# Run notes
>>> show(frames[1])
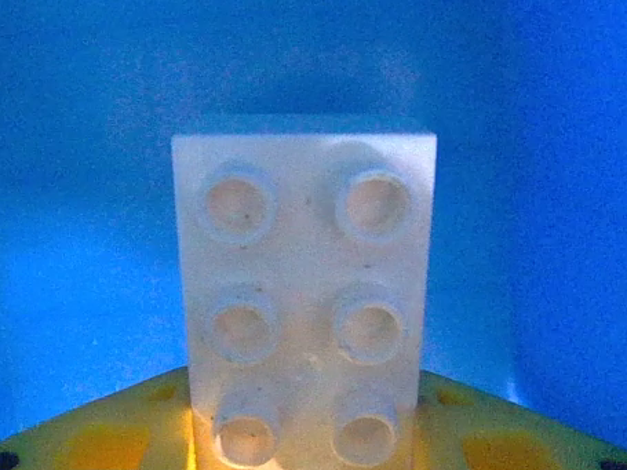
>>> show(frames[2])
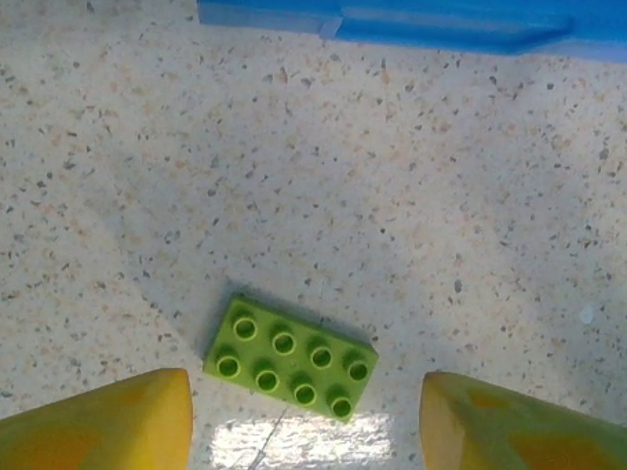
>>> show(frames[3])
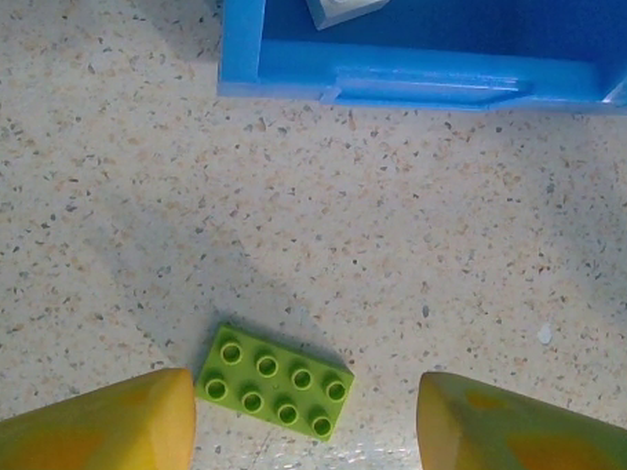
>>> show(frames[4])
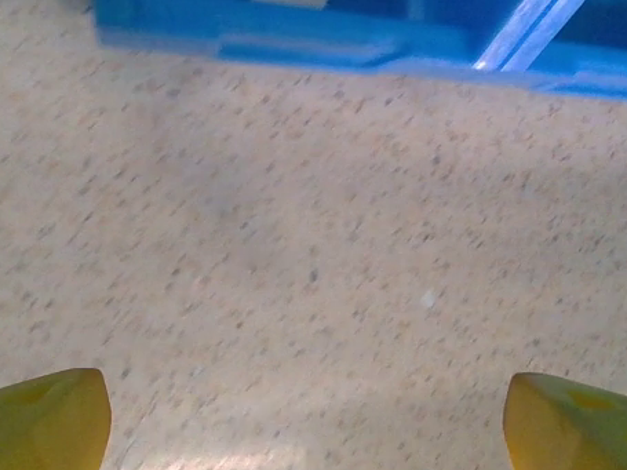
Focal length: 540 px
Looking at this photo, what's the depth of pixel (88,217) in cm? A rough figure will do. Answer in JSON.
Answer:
{"answer_cm": 22}
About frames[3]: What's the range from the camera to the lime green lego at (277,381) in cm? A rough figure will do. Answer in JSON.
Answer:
{"answer_cm": 23}
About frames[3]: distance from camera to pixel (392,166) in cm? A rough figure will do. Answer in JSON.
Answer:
{"answer_cm": 24}
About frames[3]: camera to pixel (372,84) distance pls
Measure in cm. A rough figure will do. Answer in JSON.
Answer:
{"answer_cm": 19}
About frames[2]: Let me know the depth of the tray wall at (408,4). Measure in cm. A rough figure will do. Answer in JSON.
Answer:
{"answer_cm": 15}
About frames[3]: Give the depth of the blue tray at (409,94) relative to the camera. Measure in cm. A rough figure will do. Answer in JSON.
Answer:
{"answer_cm": 20}
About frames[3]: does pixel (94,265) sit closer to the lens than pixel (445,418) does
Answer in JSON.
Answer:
{"answer": false}
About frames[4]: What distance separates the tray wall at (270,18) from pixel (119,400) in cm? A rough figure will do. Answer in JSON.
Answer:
{"answer_cm": 17}
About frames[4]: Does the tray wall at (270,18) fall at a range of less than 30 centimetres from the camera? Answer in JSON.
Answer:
{"answer": true}
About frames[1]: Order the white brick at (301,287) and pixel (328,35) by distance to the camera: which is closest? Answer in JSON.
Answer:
{"answer": "white brick at (301,287)"}
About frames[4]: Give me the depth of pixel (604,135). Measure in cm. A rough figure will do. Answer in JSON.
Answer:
{"answer_cm": 30}
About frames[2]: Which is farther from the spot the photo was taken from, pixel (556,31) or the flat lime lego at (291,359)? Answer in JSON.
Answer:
{"answer": "flat lime lego at (291,359)"}
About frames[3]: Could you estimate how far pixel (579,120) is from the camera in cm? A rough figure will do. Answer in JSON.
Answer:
{"answer_cm": 26}
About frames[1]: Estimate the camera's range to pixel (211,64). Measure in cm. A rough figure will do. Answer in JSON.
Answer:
{"answer_cm": 12}
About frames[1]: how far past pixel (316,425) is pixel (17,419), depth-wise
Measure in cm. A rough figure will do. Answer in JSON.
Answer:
{"answer_cm": 6}
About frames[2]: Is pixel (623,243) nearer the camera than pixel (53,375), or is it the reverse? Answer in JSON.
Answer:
{"answer": "pixel (53,375)"}
